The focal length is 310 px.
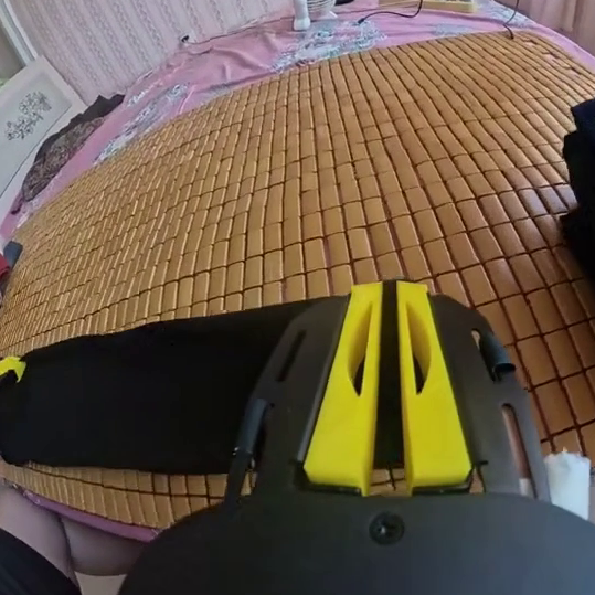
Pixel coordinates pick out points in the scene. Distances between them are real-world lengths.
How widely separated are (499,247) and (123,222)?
57.1 cm

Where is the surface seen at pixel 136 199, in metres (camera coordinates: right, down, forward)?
(-0.302, -0.169, 0.527)

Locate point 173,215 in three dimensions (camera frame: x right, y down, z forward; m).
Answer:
(-0.184, -0.114, 0.437)

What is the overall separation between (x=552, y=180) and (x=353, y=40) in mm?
641

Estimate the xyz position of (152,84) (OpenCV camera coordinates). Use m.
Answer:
(-0.655, -0.836, 1.063)

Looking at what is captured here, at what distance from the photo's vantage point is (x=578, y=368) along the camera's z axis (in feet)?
0.50

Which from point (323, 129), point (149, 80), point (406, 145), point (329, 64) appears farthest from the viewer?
point (149, 80)

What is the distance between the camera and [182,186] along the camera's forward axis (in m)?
0.47

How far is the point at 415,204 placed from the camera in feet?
0.91

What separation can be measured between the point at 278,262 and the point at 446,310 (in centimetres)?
23.2

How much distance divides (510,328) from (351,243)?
16.1 cm

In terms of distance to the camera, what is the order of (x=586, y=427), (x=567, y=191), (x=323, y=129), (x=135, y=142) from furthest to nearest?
(x=135, y=142) > (x=323, y=129) > (x=567, y=191) > (x=586, y=427)

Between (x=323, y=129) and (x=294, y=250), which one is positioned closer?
(x=294, y=250)

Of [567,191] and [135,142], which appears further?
[135,142]

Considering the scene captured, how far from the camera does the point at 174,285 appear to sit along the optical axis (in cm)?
35.7

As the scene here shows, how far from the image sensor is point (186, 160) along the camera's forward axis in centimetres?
51.8

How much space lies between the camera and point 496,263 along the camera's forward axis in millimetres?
217

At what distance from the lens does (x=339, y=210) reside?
1.024 ft

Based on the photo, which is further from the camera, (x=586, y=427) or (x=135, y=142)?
(x=135, y=142)

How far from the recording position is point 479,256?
0.23 metres

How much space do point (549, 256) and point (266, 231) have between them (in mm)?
281

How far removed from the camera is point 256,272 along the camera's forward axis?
0.32 metres
